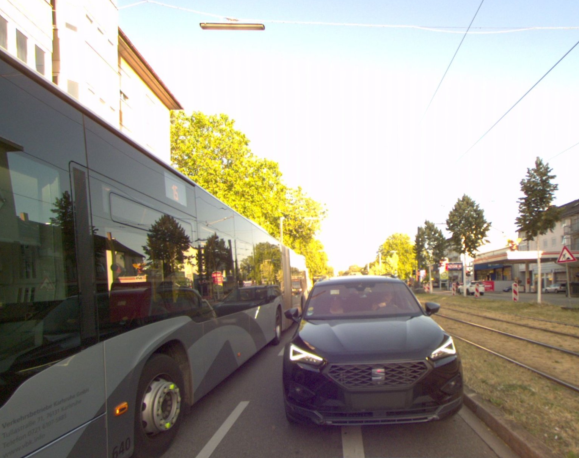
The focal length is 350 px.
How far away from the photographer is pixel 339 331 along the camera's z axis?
12.8 feet

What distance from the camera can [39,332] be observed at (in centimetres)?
207

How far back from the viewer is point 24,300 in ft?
6.83

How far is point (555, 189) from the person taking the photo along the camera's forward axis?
15.6 meters

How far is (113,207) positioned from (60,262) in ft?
2.48

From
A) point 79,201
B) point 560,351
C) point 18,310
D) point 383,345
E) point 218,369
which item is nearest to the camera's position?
point 18,310

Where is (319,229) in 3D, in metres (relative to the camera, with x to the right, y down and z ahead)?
(4.62, 0.18, 49.49)

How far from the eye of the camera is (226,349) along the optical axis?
487cm

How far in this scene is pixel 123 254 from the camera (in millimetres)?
2858

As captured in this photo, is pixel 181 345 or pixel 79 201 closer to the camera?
pixel 79 201

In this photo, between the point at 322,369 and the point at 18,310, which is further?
the point at 322,369

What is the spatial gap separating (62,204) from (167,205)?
4.48 ft

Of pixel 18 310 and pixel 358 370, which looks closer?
pixel 18 310

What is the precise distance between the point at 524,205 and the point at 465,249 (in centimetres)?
869

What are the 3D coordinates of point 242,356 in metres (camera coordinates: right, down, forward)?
(-0.74, 2.08, 5.53)

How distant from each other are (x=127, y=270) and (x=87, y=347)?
16.6 ft

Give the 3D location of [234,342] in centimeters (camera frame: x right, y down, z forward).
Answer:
(-81, 175, 528)

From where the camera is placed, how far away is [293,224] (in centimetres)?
4886

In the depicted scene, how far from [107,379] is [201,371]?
66.0 inches

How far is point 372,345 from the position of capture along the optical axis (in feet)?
10.9

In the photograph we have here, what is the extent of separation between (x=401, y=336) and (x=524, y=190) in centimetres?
1687

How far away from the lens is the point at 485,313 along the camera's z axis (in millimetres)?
15105

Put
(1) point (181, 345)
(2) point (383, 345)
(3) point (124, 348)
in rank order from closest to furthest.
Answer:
(3) point (124, 348)
(2) point (383, 345)
(1) point (181, 345)
